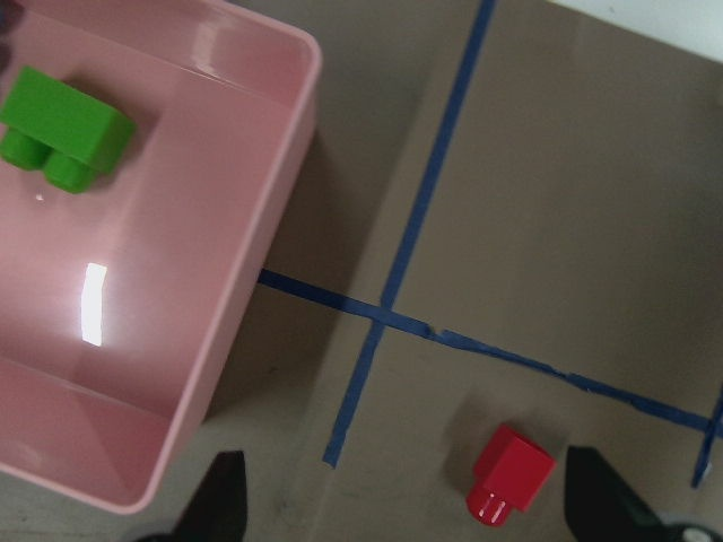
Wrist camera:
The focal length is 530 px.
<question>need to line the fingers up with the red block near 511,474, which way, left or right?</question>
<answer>right</answer>
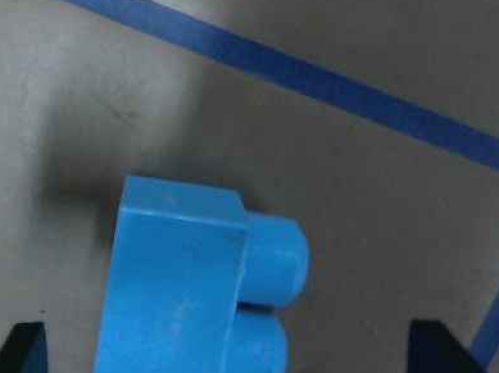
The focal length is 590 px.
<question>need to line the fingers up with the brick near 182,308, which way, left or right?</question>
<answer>left</answer>
